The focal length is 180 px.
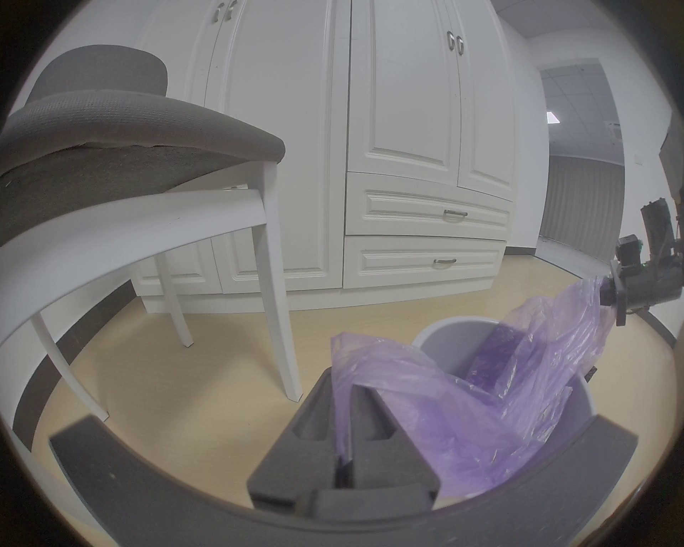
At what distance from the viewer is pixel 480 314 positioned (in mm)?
602

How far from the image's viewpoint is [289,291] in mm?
596

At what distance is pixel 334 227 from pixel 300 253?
5.03 inches

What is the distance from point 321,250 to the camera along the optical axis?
55.1cm

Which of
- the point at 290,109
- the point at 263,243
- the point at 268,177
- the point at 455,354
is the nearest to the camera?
the point at 268,177

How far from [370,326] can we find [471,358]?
0.358 m

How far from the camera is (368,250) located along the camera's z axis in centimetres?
57.8

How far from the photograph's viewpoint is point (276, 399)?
32.2 centimetres

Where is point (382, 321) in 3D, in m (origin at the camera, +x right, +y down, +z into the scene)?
(0.133, 0.155, 0.585)

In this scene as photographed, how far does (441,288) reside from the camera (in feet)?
2.341

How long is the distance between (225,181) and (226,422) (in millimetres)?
410

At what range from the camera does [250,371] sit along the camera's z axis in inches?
14.96

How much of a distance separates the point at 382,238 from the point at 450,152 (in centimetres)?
38.6

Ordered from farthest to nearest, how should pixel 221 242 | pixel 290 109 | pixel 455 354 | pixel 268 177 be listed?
pixel 221 242 → pixel 290 109 → pixel 455 354 → pixel 268 177

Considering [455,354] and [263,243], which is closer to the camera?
[263,243]

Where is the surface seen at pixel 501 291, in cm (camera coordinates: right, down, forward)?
(84.5, 9.0, 78.2)

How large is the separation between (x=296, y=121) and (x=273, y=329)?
499 millimetres

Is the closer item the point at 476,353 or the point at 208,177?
the point at 208,177

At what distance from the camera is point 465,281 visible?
72.8cm

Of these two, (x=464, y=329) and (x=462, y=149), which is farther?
(x=462, y=149)

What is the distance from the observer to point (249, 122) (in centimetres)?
36.5

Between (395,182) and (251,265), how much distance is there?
0.498 m

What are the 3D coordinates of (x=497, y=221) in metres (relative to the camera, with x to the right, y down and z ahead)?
(0.671, -0.226, 0.627)
